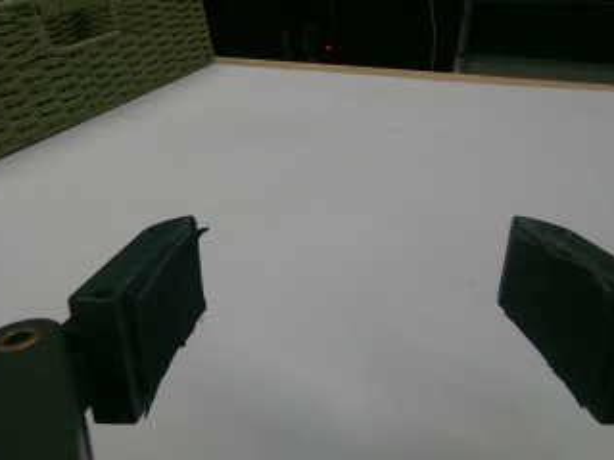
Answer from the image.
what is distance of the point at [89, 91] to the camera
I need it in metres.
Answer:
About 0.44 metres from the camera.
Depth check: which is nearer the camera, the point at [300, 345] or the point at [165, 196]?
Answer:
The point at [300, 345] is nearer the lens.
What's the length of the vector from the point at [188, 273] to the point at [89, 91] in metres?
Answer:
The distance is about 0.43 metres.
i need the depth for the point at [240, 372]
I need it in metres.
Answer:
Its depth is about 0.18 metres.
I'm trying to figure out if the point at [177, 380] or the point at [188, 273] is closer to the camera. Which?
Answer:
the point at [188, 273]
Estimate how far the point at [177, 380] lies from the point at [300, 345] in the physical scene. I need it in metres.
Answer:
Approximately 0.05 metres.
